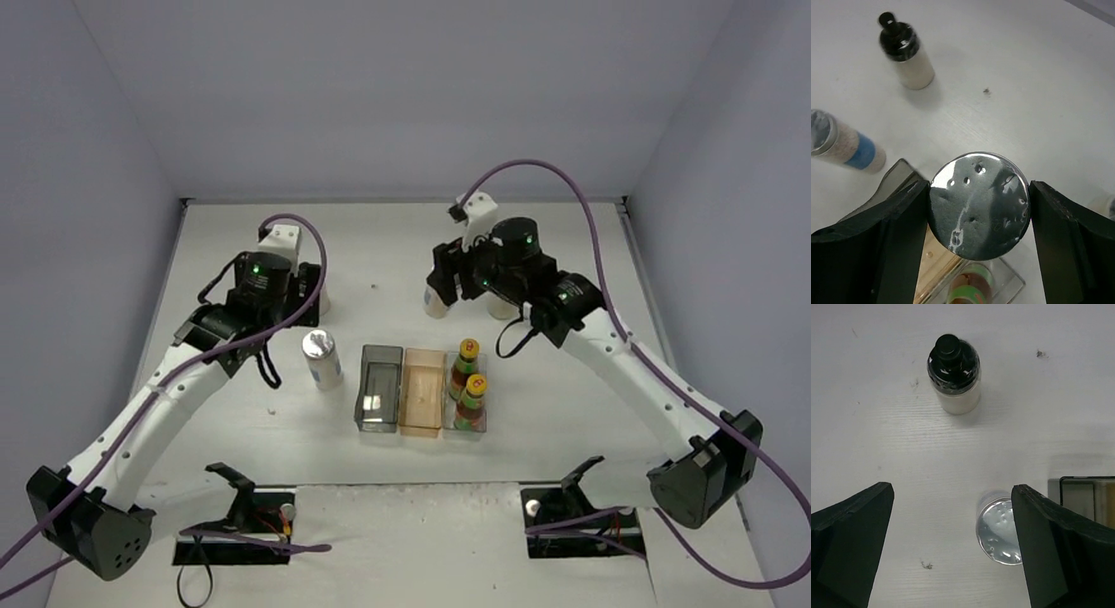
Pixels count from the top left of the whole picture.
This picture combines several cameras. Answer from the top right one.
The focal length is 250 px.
Prompt: Give your best guess for how wide the pale silver-capped bottle at (x=979, y=206) is. Measure in mm. Digits only.
Response: 53

